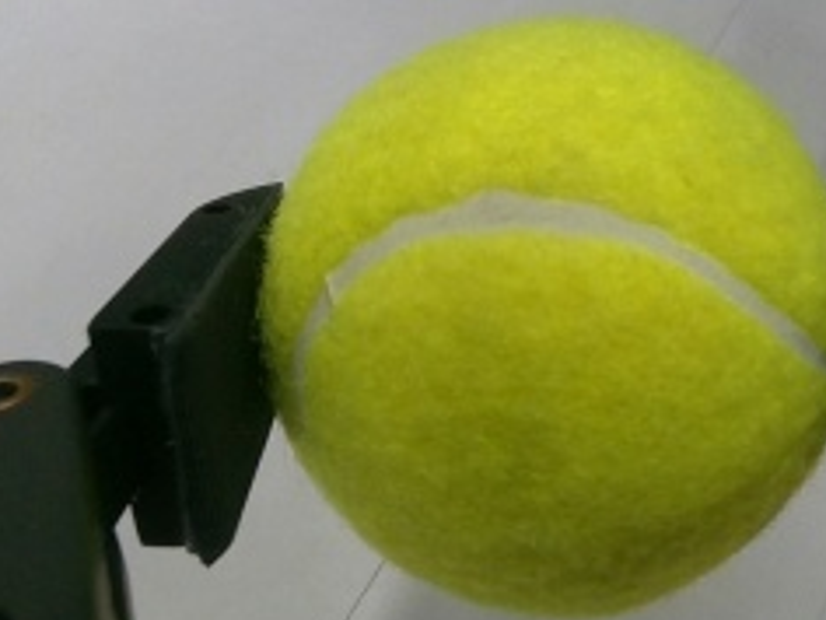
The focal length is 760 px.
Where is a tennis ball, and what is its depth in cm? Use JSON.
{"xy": [558, 278], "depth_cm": 5.5}
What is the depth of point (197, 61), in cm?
25.0
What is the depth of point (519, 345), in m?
0.056
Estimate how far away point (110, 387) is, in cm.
7.1
